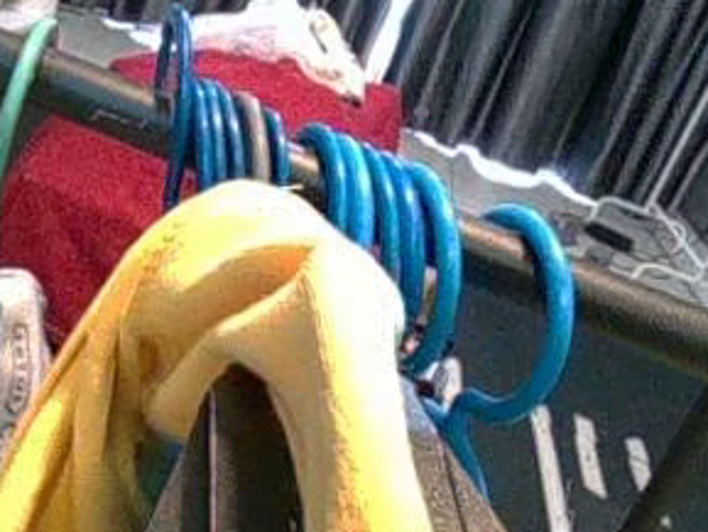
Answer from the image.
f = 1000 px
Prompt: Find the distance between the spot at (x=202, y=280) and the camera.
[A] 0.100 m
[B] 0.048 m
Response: [A] 0.100 m

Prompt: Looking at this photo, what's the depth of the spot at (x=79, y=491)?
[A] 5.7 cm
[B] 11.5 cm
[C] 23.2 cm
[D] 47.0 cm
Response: [B] 11.5 cm

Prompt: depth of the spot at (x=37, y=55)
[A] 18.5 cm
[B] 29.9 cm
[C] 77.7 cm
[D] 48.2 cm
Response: [B] 29.9 cm

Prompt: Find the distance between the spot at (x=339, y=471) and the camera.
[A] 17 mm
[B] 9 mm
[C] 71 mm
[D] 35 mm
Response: [C] 71 mm

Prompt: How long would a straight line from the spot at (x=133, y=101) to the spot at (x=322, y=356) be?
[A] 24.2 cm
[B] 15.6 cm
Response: [A] 24.2 cm

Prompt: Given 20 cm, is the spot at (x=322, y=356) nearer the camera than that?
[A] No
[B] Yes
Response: [B] Yes

